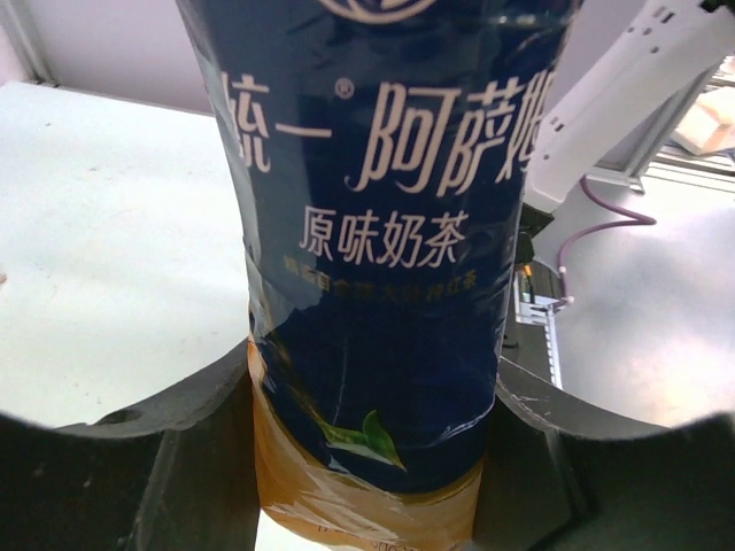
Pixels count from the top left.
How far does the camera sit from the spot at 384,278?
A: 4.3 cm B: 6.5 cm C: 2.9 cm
B
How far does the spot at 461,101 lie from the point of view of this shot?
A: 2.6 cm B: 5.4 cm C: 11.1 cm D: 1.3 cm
B
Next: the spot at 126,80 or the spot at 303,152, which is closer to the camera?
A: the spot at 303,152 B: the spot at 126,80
A
